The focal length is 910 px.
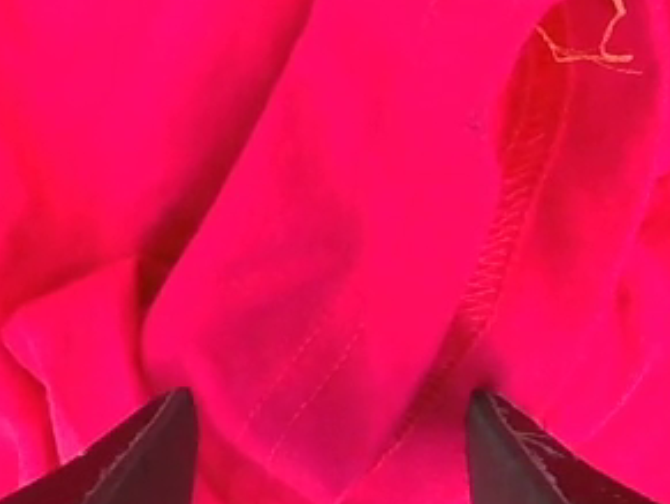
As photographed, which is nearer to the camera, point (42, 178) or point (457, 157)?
point (457, 157)

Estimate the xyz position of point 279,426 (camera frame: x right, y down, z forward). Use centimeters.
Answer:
(-1.0, 3.1, 16.0)

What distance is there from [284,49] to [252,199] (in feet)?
0.09

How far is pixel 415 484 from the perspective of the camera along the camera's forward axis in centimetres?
16.5

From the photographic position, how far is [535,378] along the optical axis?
0.485 ft

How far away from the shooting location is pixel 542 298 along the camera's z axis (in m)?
0.14

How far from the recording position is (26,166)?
0.18 m

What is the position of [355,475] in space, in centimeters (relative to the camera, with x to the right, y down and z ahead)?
(0.4, 3.9, 15.6)

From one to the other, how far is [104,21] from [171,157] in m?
0.03

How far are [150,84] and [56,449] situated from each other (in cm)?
7.5

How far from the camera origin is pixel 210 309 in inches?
6.39

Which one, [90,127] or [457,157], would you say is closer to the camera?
[457,157]

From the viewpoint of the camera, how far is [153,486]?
11.4cm

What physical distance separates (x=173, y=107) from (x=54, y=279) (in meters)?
0.04

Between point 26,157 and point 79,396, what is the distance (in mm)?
49

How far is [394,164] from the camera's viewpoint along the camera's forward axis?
0.453 feet

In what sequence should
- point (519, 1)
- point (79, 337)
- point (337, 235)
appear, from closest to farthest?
1. point (519, 1)
2. point (337, 235)
3. point (79, 337)

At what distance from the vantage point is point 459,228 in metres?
0.14

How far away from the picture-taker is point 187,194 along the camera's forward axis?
0.576 ft

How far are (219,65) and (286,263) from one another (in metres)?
0.04

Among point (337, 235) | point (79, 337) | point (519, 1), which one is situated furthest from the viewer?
point (79, 337)

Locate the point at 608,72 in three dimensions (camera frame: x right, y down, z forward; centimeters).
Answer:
(3.7, -2.4, 12.4)

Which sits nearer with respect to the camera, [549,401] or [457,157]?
[457,157]
